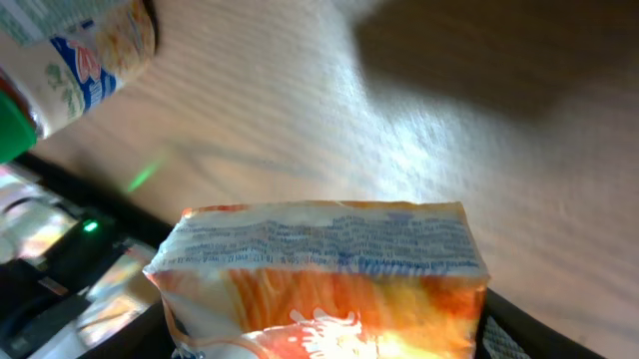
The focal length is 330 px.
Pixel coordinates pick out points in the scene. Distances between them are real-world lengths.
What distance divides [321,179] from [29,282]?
0.338m

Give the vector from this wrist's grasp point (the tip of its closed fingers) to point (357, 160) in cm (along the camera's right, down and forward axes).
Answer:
(1.8, -4.3, 4.9)

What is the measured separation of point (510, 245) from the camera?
0.138 meters

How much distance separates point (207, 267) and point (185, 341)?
0.020m

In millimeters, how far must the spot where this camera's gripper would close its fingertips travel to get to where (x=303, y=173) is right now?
83

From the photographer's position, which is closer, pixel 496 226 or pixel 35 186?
pixel 496 226

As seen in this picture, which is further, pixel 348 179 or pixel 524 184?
pixel 348 179

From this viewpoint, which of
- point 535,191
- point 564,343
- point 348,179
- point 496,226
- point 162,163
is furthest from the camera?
point 162,163

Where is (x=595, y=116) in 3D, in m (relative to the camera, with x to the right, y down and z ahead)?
(0.077, -0.017, 0.088)

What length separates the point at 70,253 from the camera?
0.348 meters

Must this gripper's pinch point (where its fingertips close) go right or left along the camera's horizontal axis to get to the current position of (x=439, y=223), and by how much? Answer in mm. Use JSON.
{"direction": "right", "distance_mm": 27}

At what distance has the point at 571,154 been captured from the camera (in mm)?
99

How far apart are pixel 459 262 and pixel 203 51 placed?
0.129 m

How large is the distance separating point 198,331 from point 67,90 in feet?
0.325

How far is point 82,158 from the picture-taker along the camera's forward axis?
32.1 centimetres

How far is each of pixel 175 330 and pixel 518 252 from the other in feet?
0.450

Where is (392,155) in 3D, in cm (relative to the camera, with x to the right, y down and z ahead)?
(3.1, -0.9, 13.2)

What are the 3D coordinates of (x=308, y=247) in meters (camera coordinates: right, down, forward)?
(-0.002, 0.014, 0.067)

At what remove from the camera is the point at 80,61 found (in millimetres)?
113

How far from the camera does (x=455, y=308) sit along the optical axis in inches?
2.40

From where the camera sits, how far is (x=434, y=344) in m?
0.064

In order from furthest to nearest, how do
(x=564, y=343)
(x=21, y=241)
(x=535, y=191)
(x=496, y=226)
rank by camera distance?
1. (x=21, y=241)
2. (x=496, y=226)
3. (x=535, y=191)
4. (x=564, y=343)

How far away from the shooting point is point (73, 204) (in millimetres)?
383

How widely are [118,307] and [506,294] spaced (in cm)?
42.2

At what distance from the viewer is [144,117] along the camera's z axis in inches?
8.03

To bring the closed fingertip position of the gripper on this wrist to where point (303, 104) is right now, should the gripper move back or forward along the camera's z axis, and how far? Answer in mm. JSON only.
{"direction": "forward", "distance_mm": 39}

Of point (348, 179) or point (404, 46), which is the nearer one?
point (404, 46)
